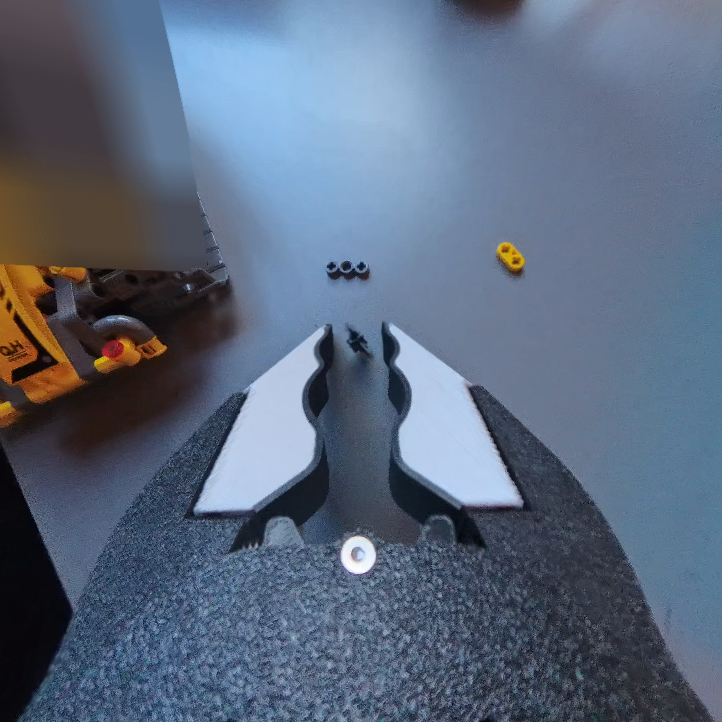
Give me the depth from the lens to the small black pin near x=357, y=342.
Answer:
152 mm
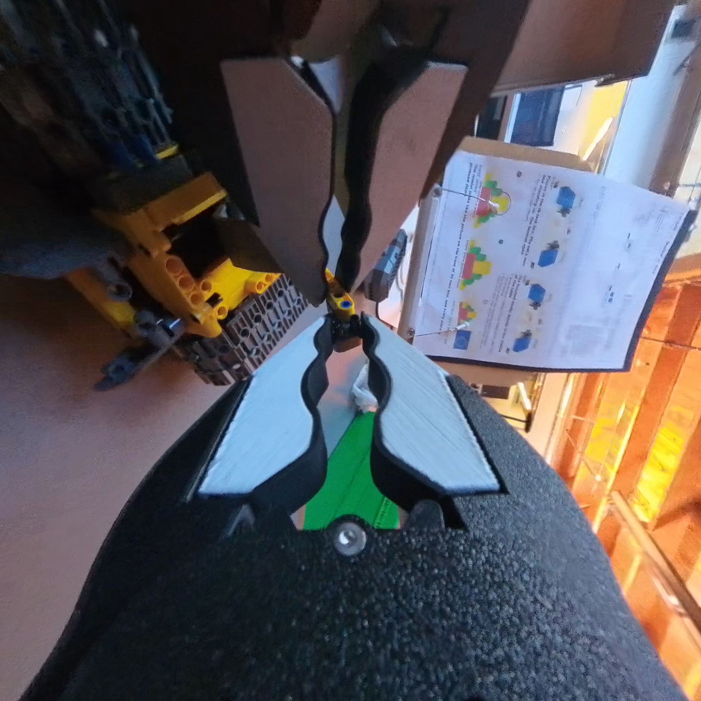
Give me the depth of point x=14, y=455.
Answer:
126 mm
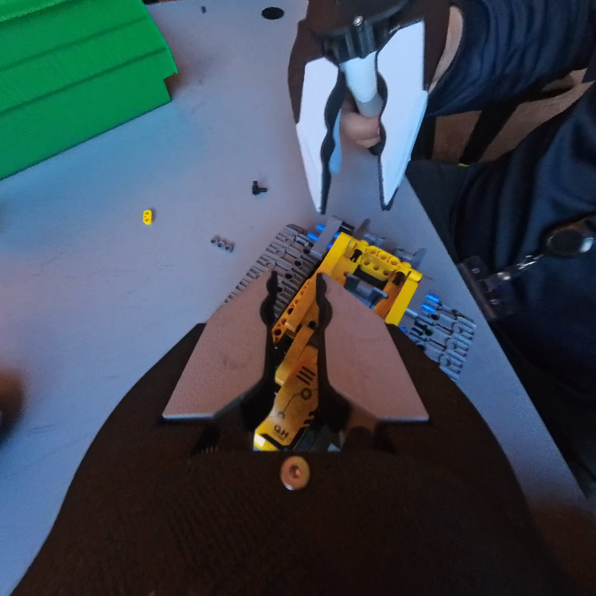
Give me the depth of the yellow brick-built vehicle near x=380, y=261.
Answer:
172 mm
